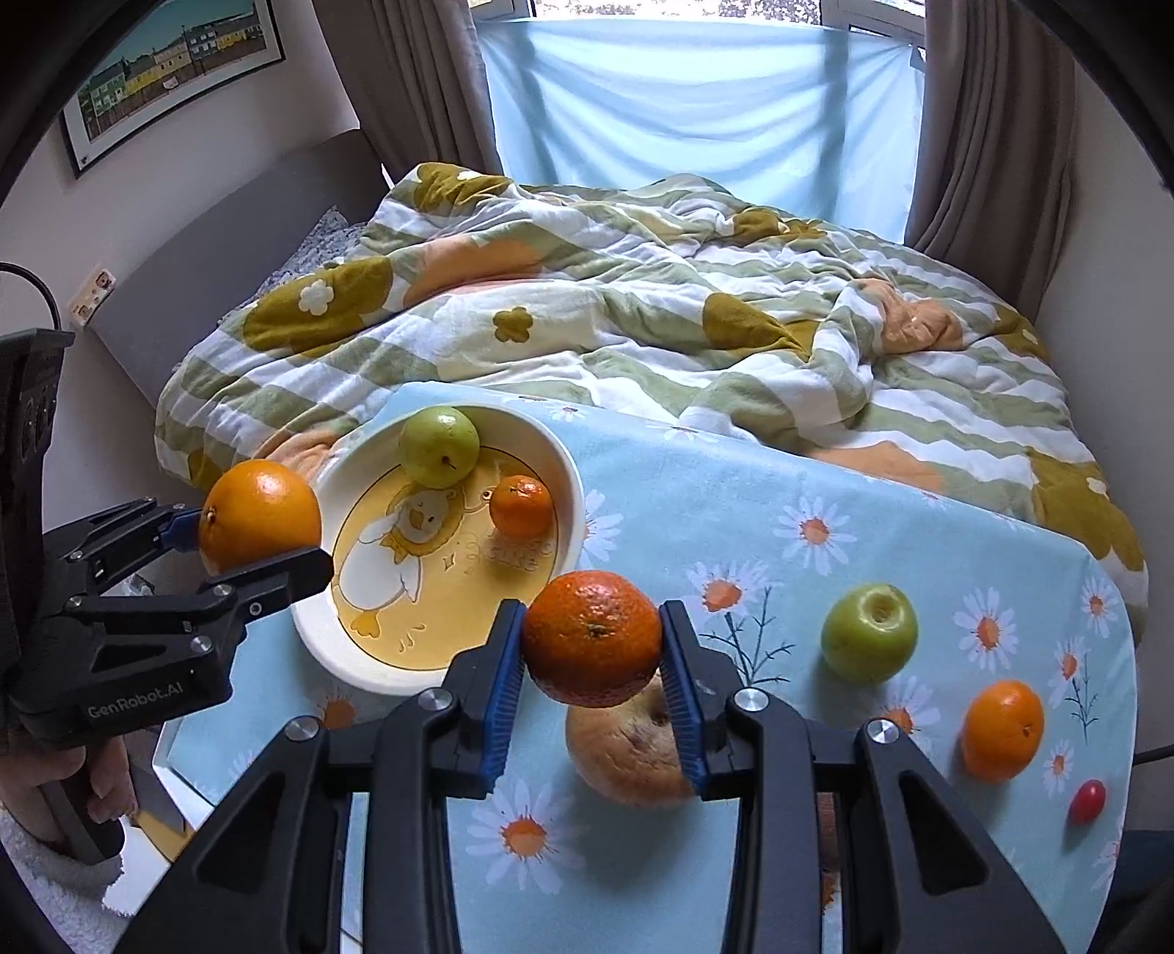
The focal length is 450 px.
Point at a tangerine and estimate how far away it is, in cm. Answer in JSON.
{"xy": [591, 637], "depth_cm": 9.9}
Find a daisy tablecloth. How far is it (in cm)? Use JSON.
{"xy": [734, 514], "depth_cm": 27.2}
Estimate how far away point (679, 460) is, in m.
0.299
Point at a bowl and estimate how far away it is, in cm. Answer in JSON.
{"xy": [323, 645], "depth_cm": 21.9}
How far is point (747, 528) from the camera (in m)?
0.265
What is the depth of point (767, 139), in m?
0.909
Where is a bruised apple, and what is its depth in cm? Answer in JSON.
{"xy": [631, 755], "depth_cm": 14.9}
